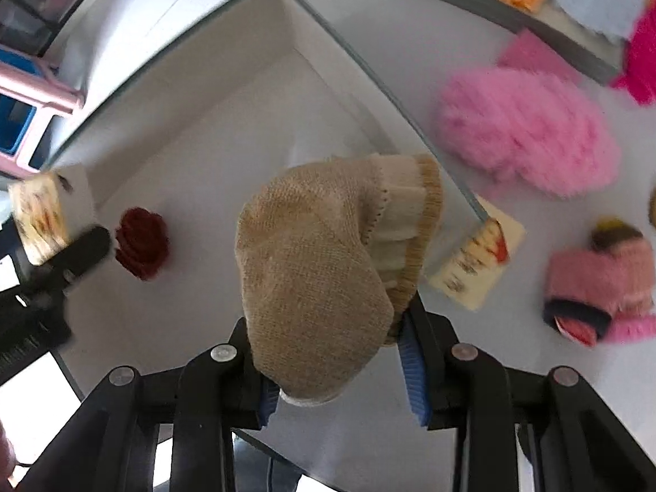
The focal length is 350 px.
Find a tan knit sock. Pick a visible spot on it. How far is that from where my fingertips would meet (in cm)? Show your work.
Where the fingertips would meet: pixel (345, 297), depth: about 12.9 cm
Tan knit sock: pixel (317, 271), depth: about 7.9 cm
Ahead = object depth - fingertip depth = 7.9 - 12.9 = -5.0 cm
Right of the fingertips: about -0.7 cm
Down from the fingertips: about -2.0 cm
Distance = sqrt(ahead^2 + right^2 + down^2) = sqrt((-5.0)^2 + (-0.7)^2 + (-2.0)^2) = 5.4 cm
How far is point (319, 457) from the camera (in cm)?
24.5
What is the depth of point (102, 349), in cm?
20.6
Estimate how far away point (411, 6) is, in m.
0.29
